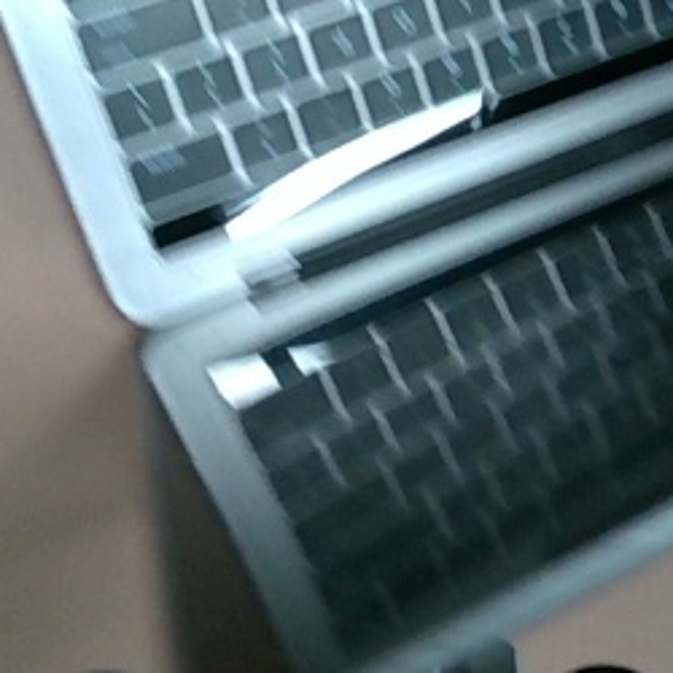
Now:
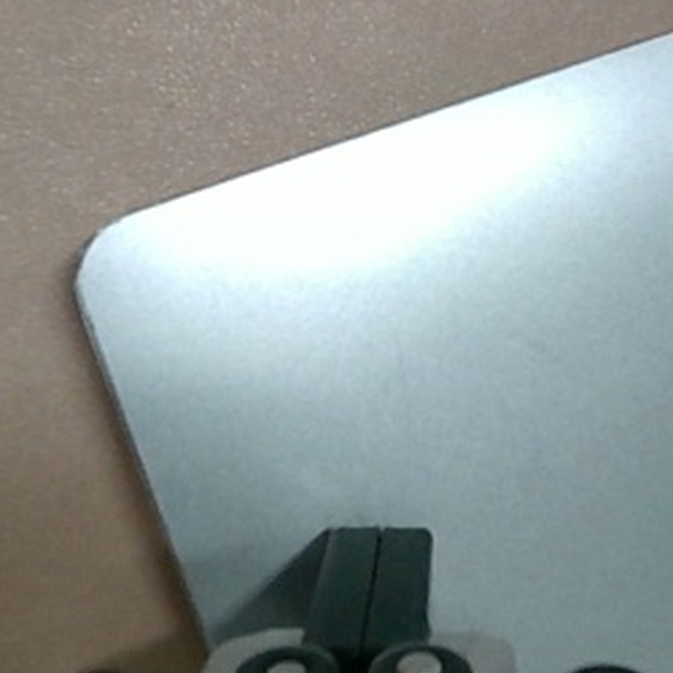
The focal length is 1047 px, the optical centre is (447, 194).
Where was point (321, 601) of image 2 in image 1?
on the gripper
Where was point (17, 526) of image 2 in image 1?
out of view
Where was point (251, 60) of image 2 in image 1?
out of view
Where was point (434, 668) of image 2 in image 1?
on the gripper
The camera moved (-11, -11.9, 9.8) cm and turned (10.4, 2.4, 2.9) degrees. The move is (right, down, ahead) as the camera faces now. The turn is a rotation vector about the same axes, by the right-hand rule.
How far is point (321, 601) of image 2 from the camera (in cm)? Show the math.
Match in image 1: it moves with the camera, so can't triangulate
Depth by eye ≈ 13.7 cm
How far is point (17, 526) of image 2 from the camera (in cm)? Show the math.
Match in image 1: out of view, so can't triangulate
Depth by eye ≈ 14.6 cm
